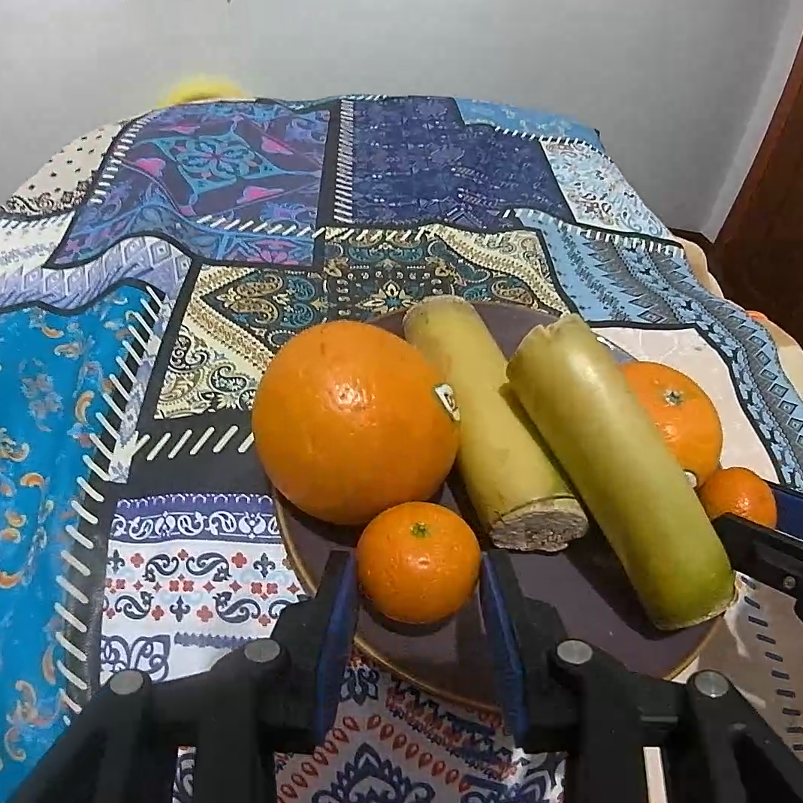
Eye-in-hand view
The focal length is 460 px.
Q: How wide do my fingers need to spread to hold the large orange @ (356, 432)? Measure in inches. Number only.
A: 2
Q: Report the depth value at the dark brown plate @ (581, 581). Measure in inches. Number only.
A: 6
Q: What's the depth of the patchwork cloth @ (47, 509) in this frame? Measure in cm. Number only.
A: 13
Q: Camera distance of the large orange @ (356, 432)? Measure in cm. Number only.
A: 12
